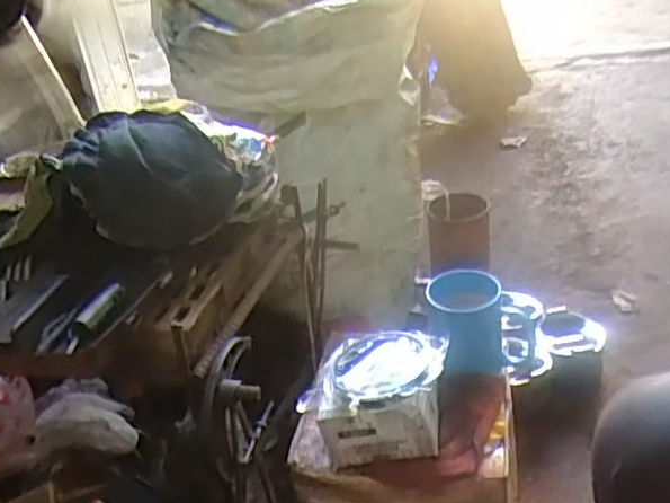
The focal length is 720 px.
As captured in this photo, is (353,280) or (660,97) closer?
(353,280)

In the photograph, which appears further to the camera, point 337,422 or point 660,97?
point 660,97

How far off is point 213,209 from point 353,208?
1.331ft

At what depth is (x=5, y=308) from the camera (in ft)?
2.072

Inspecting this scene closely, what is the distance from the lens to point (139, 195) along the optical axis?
0.691 metres

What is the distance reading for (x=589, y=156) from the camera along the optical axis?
1.621 metres

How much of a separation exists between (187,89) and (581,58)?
1.367 metres

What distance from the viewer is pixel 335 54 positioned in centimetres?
103.5

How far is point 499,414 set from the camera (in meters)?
0.743

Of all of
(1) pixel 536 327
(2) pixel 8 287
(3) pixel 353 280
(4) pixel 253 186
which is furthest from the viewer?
(3) pixel 353 280

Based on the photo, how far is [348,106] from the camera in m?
1.084

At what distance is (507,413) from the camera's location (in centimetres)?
74.4

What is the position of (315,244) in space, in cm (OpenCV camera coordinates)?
(-2.2, -0.8, 84.2)

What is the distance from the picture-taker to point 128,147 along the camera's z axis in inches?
27.55

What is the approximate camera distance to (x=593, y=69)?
2.046 meters

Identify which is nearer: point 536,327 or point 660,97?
point 536,327

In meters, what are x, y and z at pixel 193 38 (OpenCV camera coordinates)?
(-0.202, -0.303, 1.044)

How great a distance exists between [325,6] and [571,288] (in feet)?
1.932

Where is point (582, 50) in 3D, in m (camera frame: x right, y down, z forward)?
(0.722, -0.586, 2.115)

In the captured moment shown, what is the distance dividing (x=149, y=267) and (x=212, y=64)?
448 mm

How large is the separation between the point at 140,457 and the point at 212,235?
35.0cm

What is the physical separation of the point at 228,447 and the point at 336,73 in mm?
595

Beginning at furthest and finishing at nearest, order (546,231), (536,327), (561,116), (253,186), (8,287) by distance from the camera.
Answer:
(561,116) → (546,231) → (536,327) → (253,186) → (8,287)
